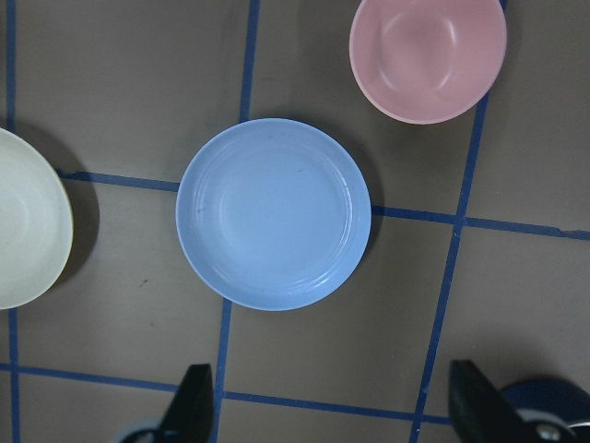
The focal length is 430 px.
I need the pink plate at <427, 57> at the blue plate at <273, 205>. Do I move it left or right in the picture? left
Taking the blue plate at <273, 205> as the starting point, is the pink plate at <427, 57> up or down in the frame? up
Is the blue plate at <273, 205> narrower than 100 mm or not? no
